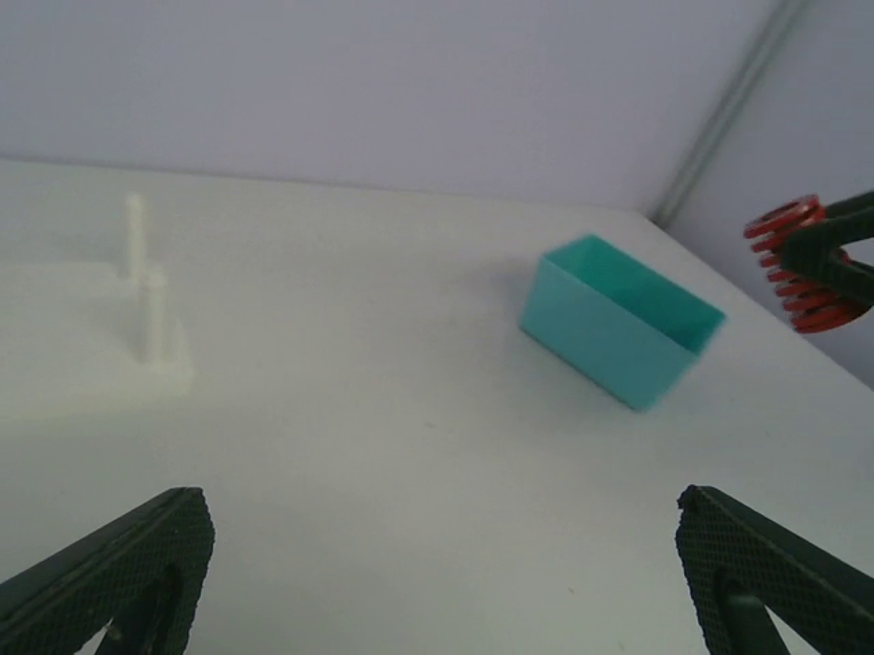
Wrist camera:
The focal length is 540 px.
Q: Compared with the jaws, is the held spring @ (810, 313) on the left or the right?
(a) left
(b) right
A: b
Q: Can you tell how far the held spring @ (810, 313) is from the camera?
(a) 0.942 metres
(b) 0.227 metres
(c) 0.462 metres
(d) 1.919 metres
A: b
